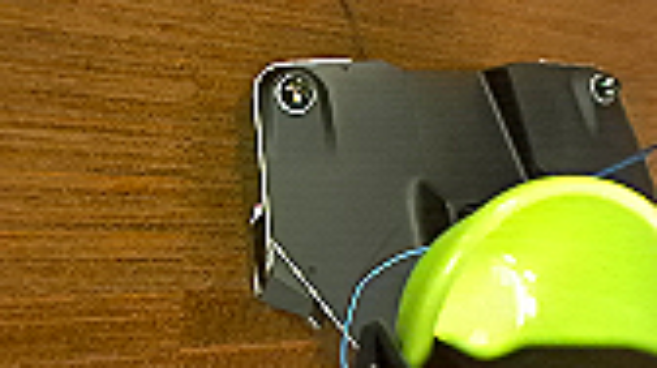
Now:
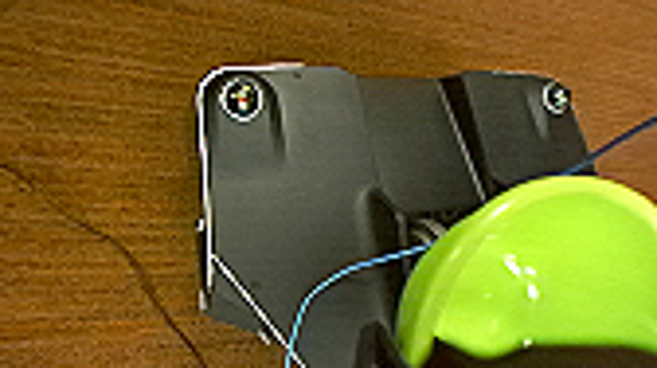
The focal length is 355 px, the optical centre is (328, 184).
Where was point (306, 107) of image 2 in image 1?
[356, 101]
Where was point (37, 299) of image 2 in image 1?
[103, 280]
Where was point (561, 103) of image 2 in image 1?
[609, 95]
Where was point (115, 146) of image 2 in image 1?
[175, 139]
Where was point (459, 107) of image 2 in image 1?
[503, 99]
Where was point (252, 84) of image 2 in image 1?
[304, 79]
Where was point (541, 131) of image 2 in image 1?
[588, 123]
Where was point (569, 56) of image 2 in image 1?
[618, 45]
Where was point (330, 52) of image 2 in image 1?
[371, 47]
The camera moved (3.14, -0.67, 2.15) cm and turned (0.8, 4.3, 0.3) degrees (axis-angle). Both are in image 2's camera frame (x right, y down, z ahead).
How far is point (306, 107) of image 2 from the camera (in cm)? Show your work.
In image 1: (356, 101)
Lens distortion: small
Without the rotation = (356, 101) rotated by (-0.8, -4.3, -0.3) degrees = (329, 106)
Disparity in x = 329 − 306 = 23 px
Pixels from centre = 329 − 328 = 1 px
Depth = (focal length × move right − pixels from centre × move ahead) / disparity = (355 × 3.14 − 1 × 2.15) / 23 = (1114.7 − 2.15) / 23 = 1112.55 / 23 = 48.4 cm
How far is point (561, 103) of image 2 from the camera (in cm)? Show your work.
In image 1: (609, 95)
Lens distortion: small
Without the rotation = (609, 95) rotated by (-0.8, -4.3, -0.3) degrees = (567, 104)
Disparity in x = 567 − 561 = 6 px, too small to triangulate
Depth ≈ 63.2 cm
